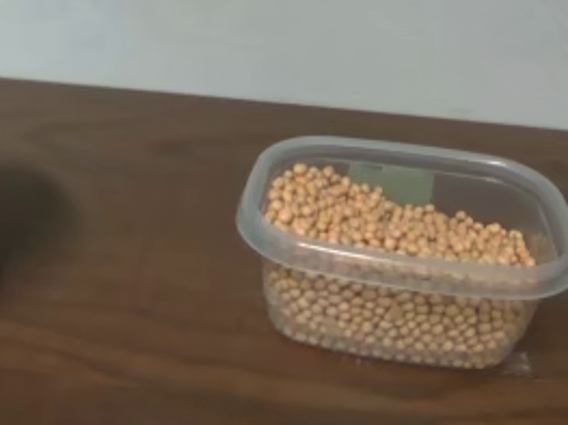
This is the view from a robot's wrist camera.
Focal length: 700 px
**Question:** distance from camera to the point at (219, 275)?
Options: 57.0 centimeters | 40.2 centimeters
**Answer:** 40.2 centimeters

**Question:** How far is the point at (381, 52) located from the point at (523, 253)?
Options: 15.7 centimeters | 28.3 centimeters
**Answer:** 28.3 centimeters

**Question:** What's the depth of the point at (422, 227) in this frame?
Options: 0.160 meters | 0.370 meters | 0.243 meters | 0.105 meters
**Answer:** 0.370 meters

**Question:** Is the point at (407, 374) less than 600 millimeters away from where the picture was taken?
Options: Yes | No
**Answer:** Yes

